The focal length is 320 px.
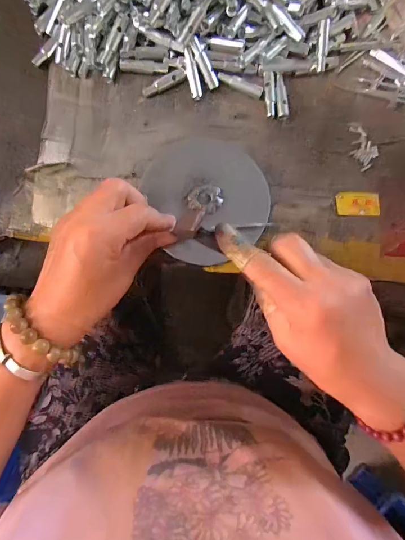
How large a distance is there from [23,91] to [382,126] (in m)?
0.386

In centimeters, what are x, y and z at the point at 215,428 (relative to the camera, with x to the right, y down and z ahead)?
(1.2, 14.8, 30.3)

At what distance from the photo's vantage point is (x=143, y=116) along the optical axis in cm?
32.8

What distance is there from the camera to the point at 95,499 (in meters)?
0.242

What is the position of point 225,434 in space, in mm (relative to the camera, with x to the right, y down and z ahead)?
(21, 149, 296)

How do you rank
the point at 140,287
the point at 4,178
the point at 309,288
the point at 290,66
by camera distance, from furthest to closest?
the point at 140,287 > the point at 290,66 > the point at 4,178 > the point at 309,288

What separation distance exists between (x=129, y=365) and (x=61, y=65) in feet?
1.201

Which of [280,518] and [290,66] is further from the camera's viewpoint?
[290,66]

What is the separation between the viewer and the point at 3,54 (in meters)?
0.327

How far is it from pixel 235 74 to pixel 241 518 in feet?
1.311

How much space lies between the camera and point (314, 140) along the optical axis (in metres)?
0.340

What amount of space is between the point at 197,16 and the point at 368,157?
22.6 cm

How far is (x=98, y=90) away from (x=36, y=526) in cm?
38.2

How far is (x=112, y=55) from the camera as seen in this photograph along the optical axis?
12.63 inches

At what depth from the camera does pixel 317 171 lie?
1.103 ft

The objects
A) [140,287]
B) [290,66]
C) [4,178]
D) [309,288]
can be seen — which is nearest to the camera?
[309,288]

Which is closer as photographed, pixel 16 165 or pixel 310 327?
pixel 310 327

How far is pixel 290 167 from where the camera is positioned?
1.092 ft

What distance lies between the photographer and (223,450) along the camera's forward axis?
28.1 centimetres

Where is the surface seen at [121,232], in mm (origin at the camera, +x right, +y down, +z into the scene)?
(-61, -29, 239)

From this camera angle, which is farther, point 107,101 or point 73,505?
point 107,101

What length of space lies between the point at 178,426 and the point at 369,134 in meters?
0.363

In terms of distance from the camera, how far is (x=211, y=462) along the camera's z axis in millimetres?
272
